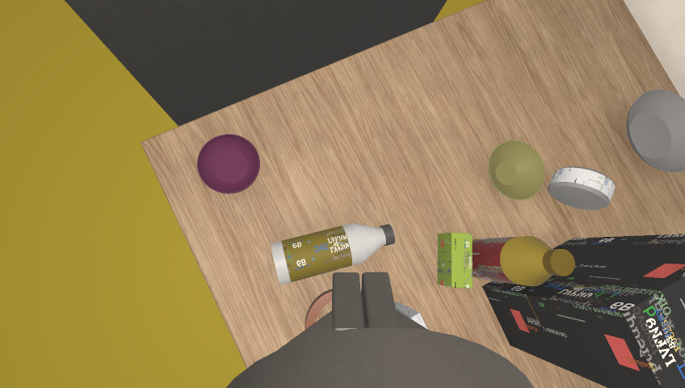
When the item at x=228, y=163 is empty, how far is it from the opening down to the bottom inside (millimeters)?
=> 21
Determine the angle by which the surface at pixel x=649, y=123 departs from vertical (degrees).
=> 90
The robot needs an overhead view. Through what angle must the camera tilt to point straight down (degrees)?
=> 12
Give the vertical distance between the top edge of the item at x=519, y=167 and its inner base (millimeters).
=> 28
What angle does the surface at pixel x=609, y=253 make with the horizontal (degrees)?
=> 90
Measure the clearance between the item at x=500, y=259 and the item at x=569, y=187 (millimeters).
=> 125
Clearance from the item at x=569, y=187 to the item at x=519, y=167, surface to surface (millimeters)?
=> 11
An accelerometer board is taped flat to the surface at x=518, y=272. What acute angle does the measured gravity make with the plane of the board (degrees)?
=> 27
